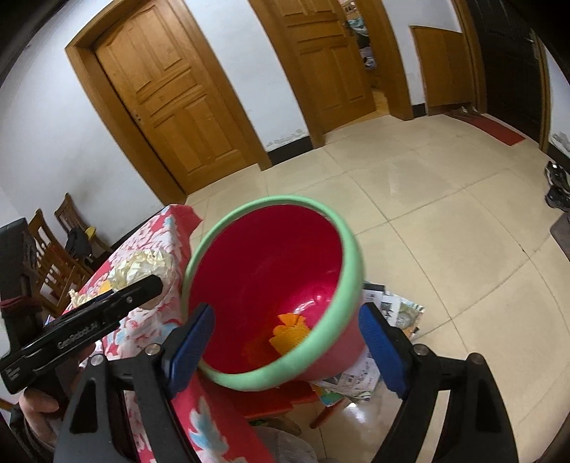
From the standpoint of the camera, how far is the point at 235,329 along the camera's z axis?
36.3 cm

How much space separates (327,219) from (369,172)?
3.598 ft

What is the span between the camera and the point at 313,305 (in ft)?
1.48

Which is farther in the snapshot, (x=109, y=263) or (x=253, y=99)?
(x=253, y=99)

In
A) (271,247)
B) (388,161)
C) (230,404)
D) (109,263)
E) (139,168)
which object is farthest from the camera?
(139,168)

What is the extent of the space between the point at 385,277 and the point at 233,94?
4.711 feet

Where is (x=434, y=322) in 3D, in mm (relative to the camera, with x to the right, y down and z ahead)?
(473, 237, 548)

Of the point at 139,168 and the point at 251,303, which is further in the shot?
the point at 139,168

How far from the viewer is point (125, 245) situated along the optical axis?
413mm

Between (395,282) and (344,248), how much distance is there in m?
0.61

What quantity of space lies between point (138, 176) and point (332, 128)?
1.73 m

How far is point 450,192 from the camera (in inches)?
32.96

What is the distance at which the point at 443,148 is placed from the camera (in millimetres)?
1068

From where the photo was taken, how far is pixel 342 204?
106.8 cm

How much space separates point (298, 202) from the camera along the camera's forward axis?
0.28 metres

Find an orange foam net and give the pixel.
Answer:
(290, 332)

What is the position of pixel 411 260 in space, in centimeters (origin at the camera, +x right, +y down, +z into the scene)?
(47.2, 4.9, 72.6)

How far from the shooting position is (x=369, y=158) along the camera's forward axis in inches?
49.35
